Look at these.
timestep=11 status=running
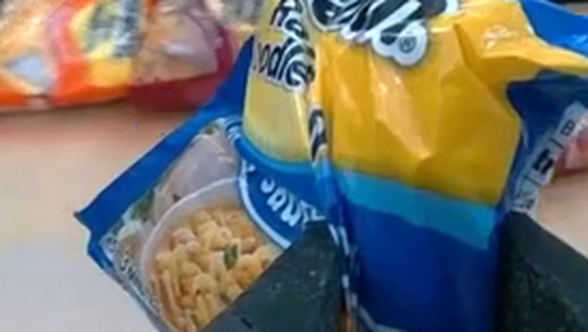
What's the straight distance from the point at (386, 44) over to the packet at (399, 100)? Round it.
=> around 0.01 metres
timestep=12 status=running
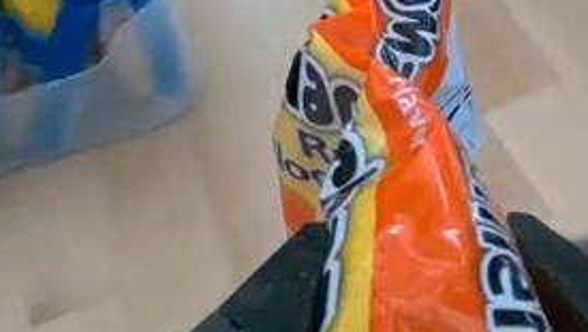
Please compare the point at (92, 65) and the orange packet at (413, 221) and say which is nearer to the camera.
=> the orange packet at (413, 221)
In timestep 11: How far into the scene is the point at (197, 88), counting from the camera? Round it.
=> around 0.44 metres
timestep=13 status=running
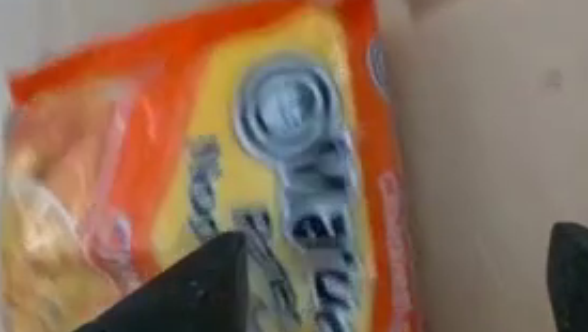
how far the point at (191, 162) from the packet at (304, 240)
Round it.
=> around 0.03 metres
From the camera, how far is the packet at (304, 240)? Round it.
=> around 0.14 metres
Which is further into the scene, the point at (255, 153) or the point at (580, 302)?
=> the point at (255, 153)
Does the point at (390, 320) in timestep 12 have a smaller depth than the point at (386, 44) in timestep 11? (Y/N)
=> Y
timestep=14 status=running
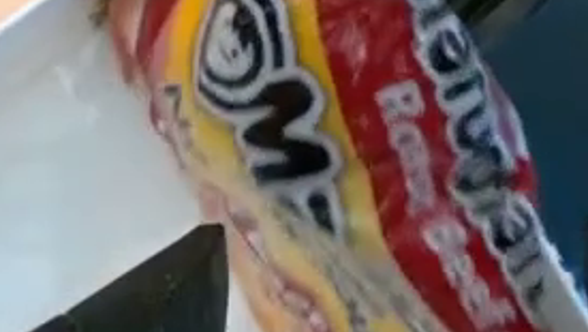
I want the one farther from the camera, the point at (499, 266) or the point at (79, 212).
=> the point at (79, 212)
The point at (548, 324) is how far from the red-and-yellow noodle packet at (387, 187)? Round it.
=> around 0.03 metres
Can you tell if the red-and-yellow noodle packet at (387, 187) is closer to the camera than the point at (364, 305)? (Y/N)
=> Y
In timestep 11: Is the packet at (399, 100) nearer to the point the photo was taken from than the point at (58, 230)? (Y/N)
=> Y
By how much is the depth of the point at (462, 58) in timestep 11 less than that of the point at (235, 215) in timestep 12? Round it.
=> 0.25 metres
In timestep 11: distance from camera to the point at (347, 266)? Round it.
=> around 0.10 metres
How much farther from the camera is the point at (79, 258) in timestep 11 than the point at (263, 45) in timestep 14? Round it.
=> 0.26 metres
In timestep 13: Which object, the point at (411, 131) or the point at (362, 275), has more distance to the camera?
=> the point at (411, 131)
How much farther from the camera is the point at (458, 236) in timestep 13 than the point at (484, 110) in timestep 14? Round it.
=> 0.06 metres
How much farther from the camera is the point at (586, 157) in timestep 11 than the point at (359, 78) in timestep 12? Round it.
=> 0.28 metres
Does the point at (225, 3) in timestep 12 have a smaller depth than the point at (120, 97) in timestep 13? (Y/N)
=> N
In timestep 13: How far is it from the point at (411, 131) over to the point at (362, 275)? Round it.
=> around 0.04 metres
